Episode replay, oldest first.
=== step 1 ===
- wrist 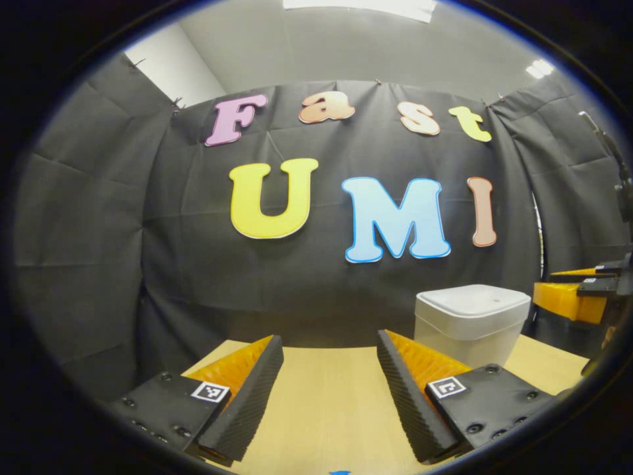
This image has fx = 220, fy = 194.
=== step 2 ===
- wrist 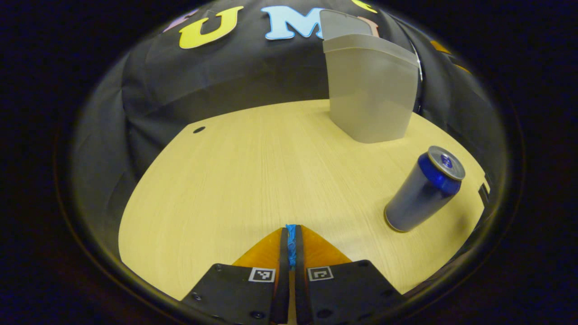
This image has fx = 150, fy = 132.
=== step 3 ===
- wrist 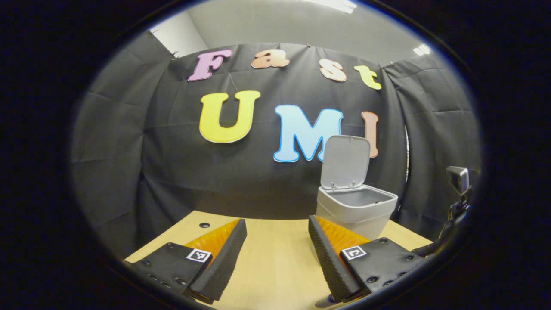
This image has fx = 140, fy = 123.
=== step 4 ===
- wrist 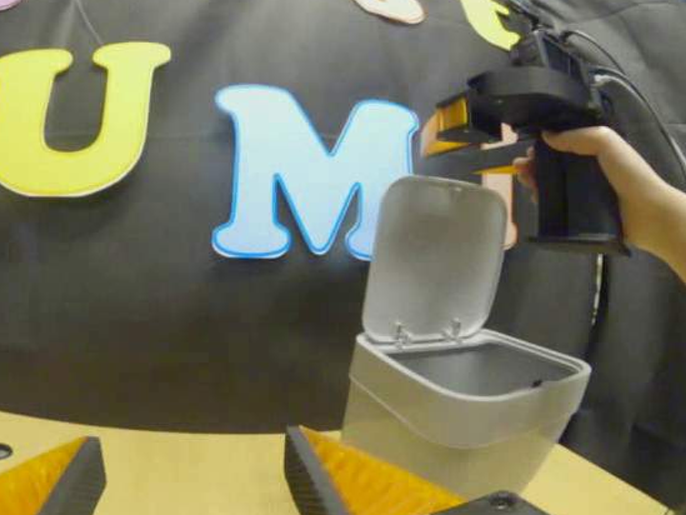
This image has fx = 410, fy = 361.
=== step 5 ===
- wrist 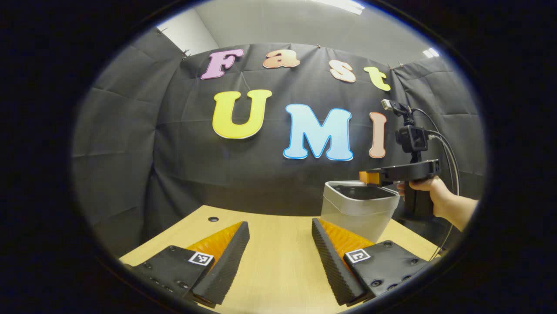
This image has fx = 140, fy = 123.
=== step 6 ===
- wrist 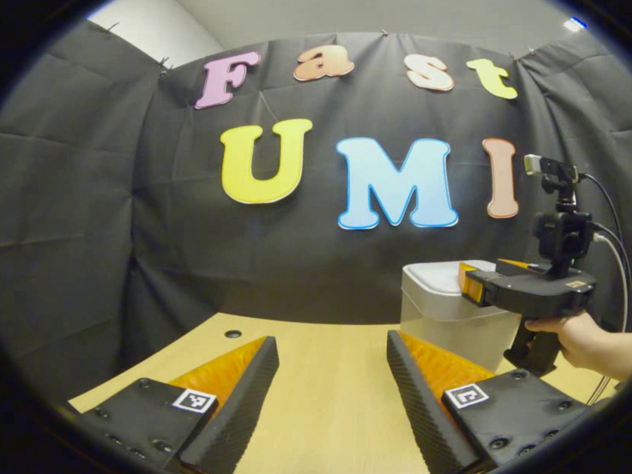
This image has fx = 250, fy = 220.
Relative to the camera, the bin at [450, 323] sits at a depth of 29.8 cm.
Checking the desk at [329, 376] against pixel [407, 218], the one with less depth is the desk at [329, 376].
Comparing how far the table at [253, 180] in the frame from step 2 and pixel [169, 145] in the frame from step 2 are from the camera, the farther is pixel [169, 145] in the frame from step 2.
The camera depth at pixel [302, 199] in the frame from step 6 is 79.9 cm.
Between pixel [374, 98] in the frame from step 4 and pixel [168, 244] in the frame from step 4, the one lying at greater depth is pixel [374, 98] in the frame from step 4.
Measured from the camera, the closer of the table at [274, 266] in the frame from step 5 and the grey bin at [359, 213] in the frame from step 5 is the grey bin.
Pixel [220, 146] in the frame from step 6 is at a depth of 83.5 cm.
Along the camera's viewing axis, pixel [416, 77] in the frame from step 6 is 70.0 cm out.
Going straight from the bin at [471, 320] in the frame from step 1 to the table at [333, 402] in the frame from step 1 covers 40.0 cm.
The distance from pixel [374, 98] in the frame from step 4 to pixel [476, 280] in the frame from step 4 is 44.6 cm.
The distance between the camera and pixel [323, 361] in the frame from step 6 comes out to 58.1 cm.
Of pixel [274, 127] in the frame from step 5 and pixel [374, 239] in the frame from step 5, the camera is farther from pixel [274, 127] in the frame from step 5.
